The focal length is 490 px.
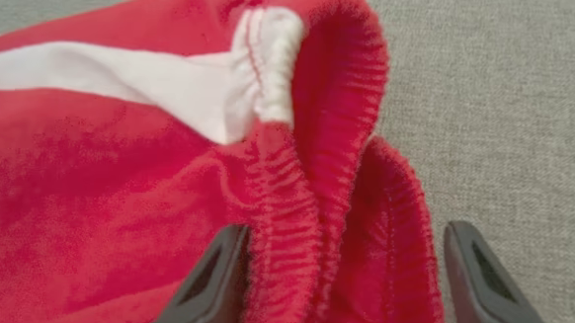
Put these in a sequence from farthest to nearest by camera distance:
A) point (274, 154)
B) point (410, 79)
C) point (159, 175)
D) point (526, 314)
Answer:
point (410, 79) > point (159, 175) > point (274, 154) > point (526, 314)

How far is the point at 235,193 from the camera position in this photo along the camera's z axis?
112mm

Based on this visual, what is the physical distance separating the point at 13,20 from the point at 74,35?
144 millimetres

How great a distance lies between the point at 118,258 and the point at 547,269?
0.104 metres

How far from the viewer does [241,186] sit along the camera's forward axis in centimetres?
11.1

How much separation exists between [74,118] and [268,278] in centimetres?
6.3

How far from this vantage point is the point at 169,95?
0.122 m

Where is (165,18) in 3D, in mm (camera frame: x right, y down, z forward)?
(-30, -36, 136)

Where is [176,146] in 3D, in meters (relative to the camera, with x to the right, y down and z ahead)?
(-0.026, -0.003, 0.122)

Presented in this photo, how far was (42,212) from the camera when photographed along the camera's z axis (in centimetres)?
12.3

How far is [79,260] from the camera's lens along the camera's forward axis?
118 mm

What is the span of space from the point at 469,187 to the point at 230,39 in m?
0.075

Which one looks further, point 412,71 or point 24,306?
point 412,71

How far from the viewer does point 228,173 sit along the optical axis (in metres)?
0.114

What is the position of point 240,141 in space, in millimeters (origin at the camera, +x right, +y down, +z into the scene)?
(-10, -4, 115)

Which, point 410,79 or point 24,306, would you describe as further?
point 410,79

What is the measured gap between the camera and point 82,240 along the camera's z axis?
12.0 centimetres

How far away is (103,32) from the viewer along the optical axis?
142mm

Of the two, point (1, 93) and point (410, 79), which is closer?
point (1, 93)

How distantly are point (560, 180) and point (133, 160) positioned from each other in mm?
113

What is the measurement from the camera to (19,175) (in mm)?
122

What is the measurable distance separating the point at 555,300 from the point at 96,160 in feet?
0.377

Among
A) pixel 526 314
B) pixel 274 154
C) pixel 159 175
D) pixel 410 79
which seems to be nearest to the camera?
pixel 526 314
